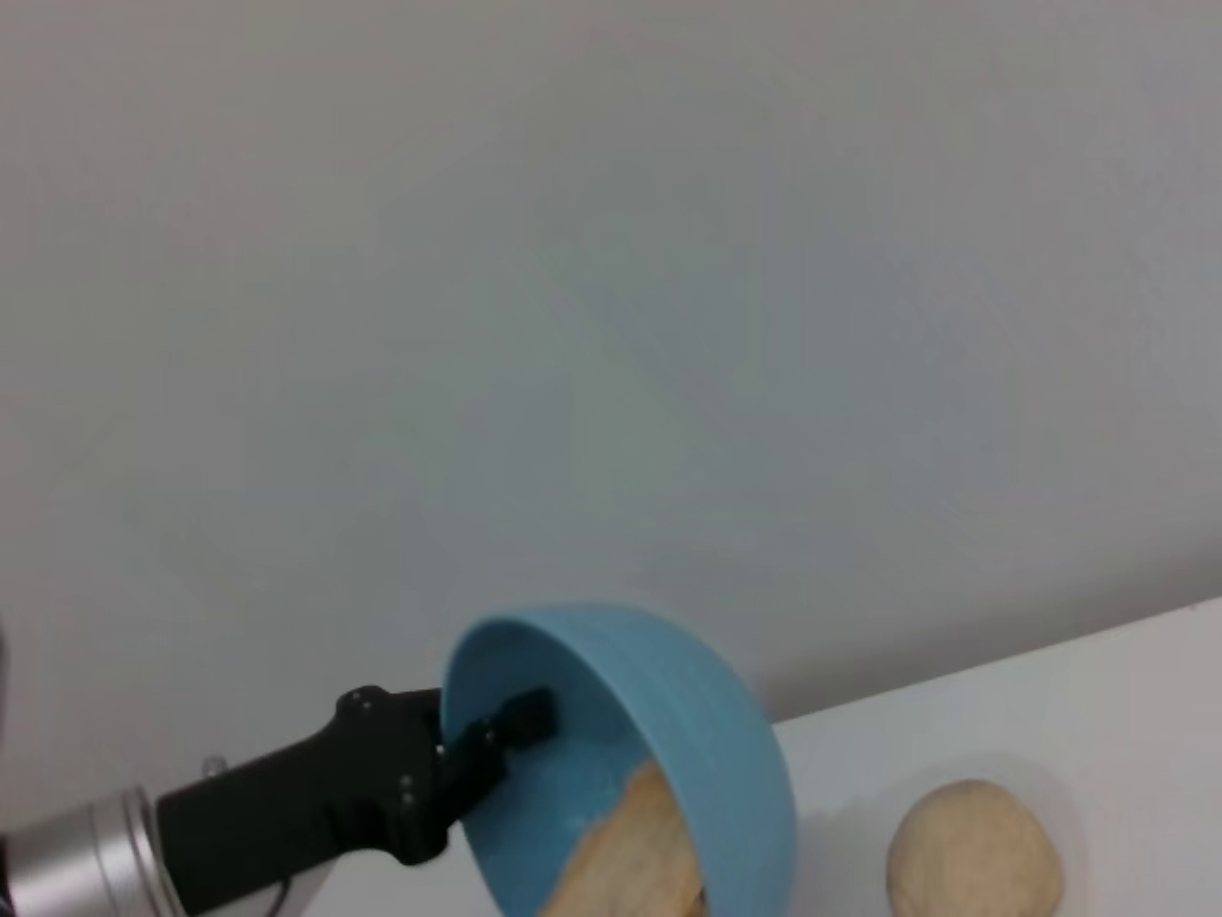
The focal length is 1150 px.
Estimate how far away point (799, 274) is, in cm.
48.0
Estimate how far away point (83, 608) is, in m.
0.833
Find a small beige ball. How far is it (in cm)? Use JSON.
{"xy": [972, 862], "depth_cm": 38.2}
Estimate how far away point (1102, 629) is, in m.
0.520
